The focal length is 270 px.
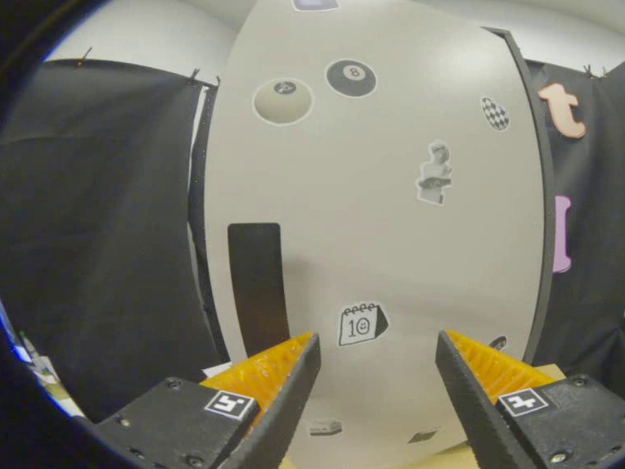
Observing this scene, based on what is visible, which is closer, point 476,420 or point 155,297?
point 476,420

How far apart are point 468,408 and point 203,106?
139.1 cm

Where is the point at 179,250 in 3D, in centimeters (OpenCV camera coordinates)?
(-55.9, 7.2, 102.0)

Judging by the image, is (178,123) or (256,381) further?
(178,123)

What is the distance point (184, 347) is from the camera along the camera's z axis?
978mm

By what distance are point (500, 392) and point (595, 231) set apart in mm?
1011

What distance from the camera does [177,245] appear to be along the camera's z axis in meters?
1.014

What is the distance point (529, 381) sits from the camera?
6.5 centimetres

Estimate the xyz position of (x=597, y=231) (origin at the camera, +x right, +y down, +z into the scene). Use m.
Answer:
(0.969, -0.022, 0.527)

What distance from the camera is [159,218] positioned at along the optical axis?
958mm

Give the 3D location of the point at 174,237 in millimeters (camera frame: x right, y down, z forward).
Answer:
(-575, 12, 1005)

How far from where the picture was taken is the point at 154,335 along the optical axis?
89.0 centimetres

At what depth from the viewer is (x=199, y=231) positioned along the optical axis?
107.7cm

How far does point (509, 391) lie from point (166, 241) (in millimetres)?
1133

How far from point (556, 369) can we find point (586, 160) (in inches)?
33.66

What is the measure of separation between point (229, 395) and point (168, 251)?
106.2cm

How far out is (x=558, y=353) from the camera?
1.956 feet

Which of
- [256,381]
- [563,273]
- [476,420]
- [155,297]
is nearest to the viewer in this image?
[476,420]

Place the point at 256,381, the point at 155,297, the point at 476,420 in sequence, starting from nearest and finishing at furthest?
the point at 476,420, the point at 256,381, the point at 155,297

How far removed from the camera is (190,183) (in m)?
1.077

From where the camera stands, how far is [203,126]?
107.4 cm

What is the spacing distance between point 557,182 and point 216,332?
5.048ft

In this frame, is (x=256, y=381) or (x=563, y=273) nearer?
(x=256, y=381)
